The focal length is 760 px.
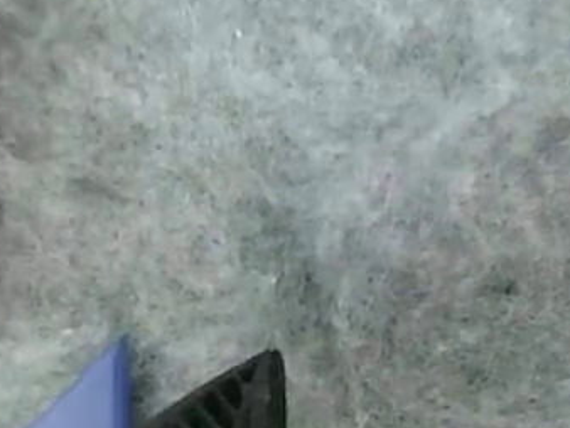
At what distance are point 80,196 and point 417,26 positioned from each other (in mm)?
67

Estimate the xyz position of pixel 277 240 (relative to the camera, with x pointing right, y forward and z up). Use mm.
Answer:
(-1, 137, -5)

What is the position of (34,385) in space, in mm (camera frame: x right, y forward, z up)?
(-44, 136, -30)

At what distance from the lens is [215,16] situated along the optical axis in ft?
0.45

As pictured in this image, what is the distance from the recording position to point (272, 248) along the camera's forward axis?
13.7 centimetres

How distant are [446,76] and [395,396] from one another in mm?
59

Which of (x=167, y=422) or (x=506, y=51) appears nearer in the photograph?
(x=167, y=422)

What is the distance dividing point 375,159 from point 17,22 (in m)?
0.07

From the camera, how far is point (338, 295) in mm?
137

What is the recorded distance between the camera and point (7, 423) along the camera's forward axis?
5.34 inches

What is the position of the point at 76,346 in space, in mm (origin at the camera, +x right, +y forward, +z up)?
(-37, 136, -23)

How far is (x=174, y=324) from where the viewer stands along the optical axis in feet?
0.45

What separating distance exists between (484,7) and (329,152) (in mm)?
38

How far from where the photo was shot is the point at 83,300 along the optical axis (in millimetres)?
136

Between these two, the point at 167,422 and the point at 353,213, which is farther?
the point at 353,213

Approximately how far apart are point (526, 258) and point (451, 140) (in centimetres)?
2.6

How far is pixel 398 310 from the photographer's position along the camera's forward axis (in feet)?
0.45

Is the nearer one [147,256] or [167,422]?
[167,422]

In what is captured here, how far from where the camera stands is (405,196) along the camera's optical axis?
13.7 cm

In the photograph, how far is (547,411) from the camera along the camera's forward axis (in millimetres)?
137

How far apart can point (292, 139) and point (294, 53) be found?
0.01 m
